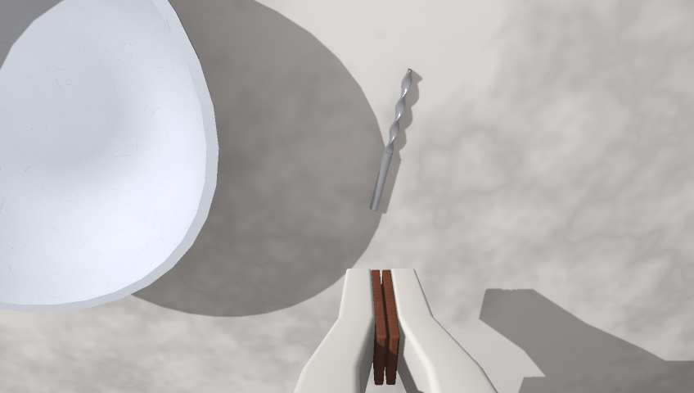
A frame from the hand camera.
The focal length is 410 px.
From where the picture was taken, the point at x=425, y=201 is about 0.153 m away.
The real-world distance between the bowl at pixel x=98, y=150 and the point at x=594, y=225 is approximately 0.180 m.
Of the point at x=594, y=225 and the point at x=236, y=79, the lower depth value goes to the point at x=236, y=79.
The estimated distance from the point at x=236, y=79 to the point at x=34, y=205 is 0.082 m.
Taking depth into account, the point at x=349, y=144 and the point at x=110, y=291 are 0.088 m apart.
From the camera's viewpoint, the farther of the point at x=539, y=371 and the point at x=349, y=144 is the point at x=539, y=371.
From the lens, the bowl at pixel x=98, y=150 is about 0.134 m away.
